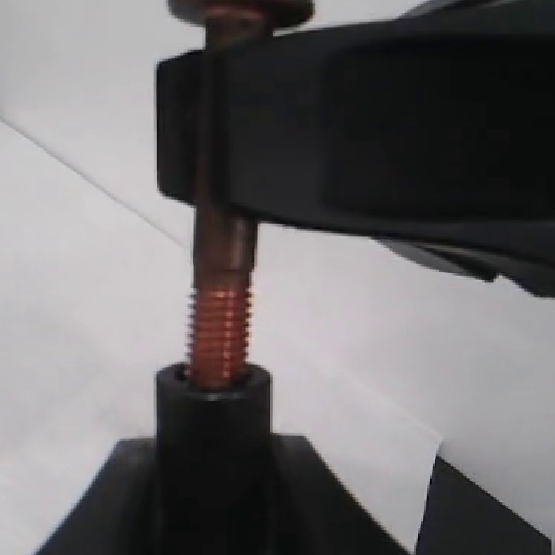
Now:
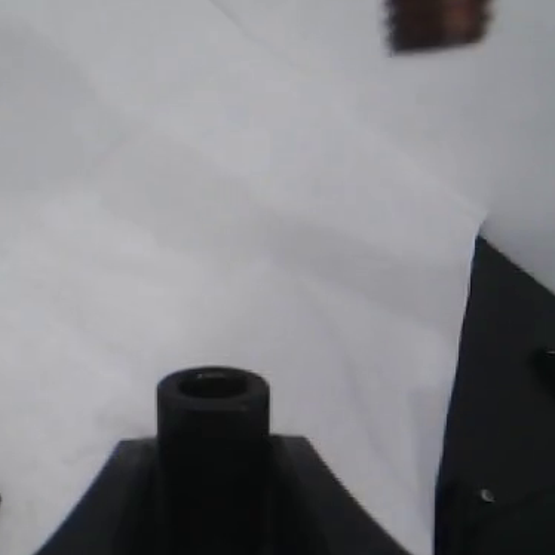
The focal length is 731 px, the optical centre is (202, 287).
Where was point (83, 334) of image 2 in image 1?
hidden
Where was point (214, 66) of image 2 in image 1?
hidden
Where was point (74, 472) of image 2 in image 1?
out of view
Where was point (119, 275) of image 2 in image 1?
hidden
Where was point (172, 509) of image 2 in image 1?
on the gripper
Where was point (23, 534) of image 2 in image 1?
out of view
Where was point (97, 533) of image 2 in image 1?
on the gripper
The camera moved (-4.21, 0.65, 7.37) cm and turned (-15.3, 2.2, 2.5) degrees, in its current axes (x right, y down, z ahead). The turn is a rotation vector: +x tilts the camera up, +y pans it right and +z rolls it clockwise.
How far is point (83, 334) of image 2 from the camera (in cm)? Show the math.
In image 1: hidden, so can't triangulate
Depth by eye ≈ 43.3 cm
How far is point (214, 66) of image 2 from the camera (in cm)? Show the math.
In image 1: hidden, so can't triangulate
Depth by eye ≈ 64.8 cm
